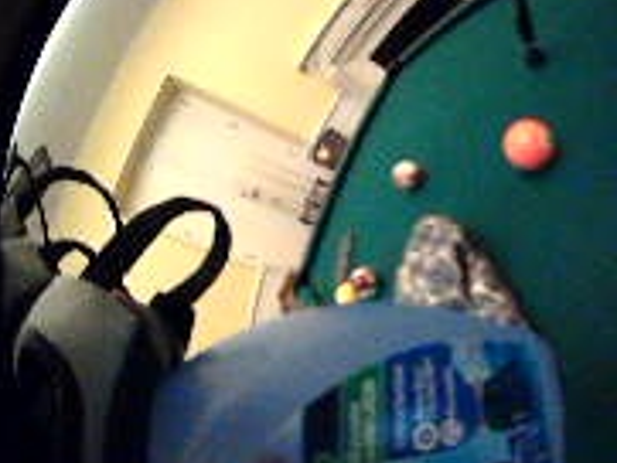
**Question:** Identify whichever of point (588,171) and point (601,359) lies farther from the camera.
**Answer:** point (588,171)

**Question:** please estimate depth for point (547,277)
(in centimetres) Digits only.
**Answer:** 16.6

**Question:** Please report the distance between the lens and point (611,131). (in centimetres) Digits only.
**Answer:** 12.1

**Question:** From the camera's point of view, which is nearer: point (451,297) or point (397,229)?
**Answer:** point (451,297)

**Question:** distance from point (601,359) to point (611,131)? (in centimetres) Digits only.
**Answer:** 22.9

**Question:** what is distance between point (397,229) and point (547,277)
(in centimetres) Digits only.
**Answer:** 34.1

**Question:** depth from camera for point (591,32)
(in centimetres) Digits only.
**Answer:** 14.8

